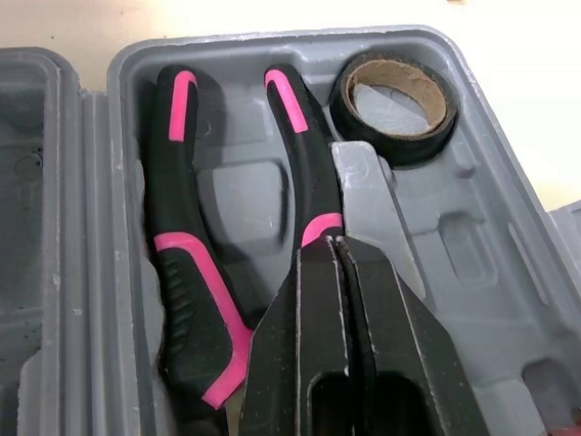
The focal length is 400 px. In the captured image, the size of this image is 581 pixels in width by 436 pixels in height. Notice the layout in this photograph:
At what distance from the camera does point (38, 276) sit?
10.1 centimetres

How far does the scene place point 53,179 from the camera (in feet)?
0.313

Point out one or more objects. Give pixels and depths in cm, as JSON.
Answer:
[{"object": "pliers", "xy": [188, 279], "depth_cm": 9.4}, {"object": "tape roll", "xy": [394, 103], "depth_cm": 13.5}]

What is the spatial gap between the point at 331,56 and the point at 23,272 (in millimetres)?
112

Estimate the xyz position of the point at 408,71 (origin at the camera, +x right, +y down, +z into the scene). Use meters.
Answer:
(0.040, -0.049, 0.135)

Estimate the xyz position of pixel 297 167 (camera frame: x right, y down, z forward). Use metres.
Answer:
(0.002, -0.015, 0.117)

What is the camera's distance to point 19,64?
112 mm

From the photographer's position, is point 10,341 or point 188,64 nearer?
point 10,341

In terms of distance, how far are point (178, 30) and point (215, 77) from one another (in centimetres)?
3.6

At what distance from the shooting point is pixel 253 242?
0.112 m

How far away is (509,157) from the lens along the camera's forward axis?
0.119m

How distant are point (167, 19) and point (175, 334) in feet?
0.391

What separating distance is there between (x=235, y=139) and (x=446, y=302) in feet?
0.258

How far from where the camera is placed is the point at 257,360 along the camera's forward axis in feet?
0.196

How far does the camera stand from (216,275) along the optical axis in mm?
96

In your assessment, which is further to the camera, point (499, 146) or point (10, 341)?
point (499, 146)

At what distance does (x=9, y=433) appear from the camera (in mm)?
86

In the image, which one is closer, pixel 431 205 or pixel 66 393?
pixel 66 393
